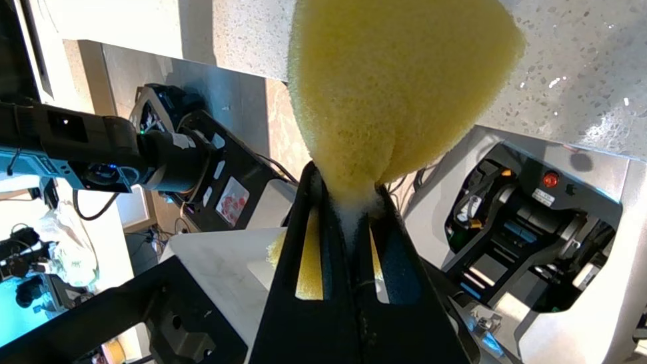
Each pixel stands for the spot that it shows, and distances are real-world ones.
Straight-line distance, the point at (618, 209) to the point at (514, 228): 209 mm.
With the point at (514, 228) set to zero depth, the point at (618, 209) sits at -164 mm.
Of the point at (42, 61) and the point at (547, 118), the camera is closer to the point at (547, 118).
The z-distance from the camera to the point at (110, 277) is 1439 mm.
